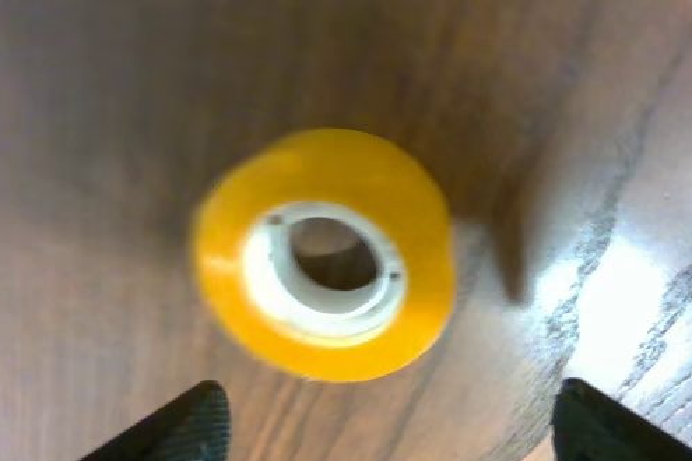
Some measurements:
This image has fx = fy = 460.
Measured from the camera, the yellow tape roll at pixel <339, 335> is 0.103 metres away.
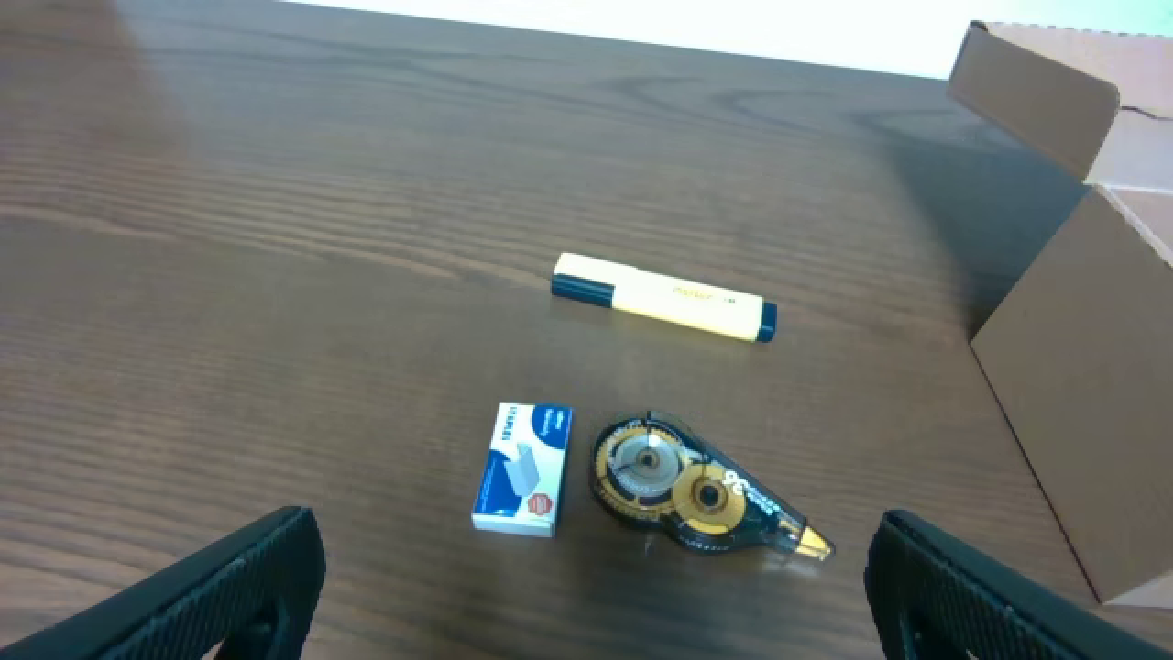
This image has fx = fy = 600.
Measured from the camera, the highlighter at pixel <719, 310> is 0.301 metres away.
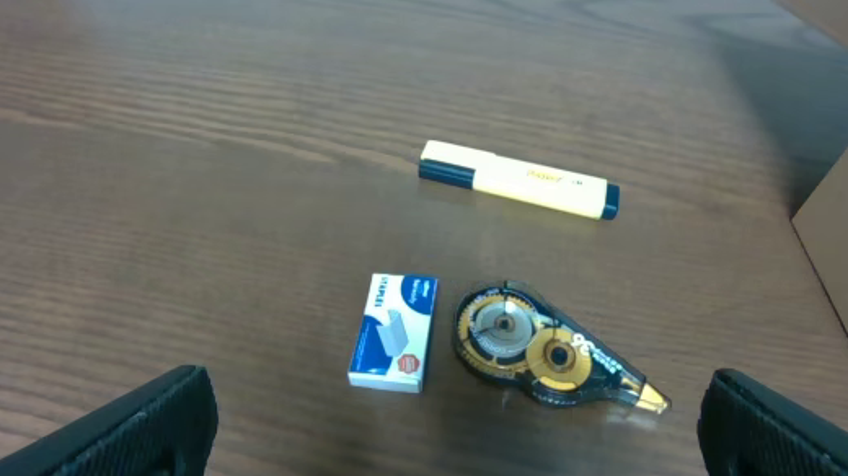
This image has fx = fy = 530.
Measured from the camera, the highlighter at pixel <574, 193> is 0.301 metres away.
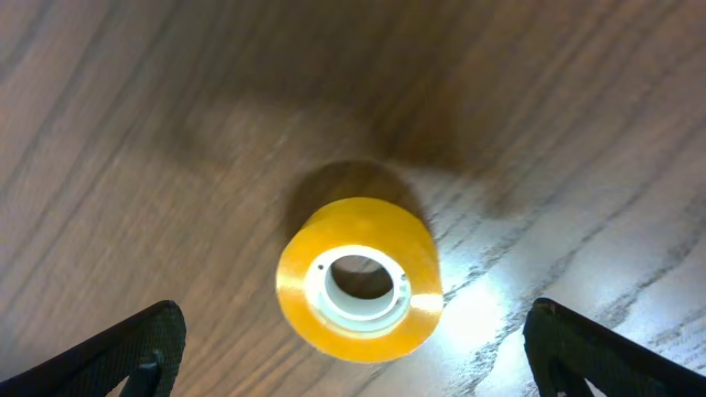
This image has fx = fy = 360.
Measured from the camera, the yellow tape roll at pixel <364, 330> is 0.125 metres away.
